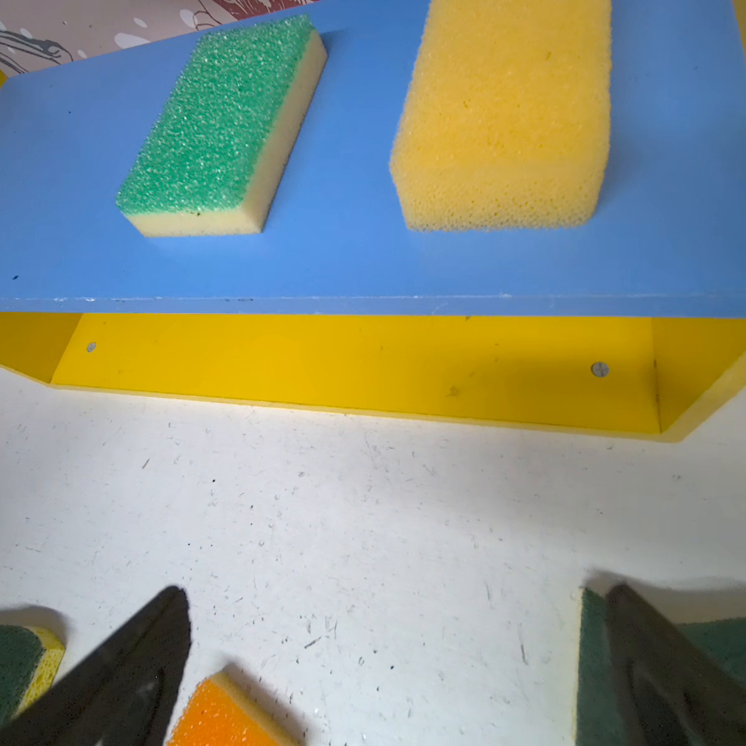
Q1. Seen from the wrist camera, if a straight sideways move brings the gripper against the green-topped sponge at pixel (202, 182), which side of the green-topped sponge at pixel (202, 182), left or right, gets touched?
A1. Right.

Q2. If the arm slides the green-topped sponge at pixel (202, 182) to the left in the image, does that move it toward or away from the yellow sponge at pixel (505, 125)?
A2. Away from.

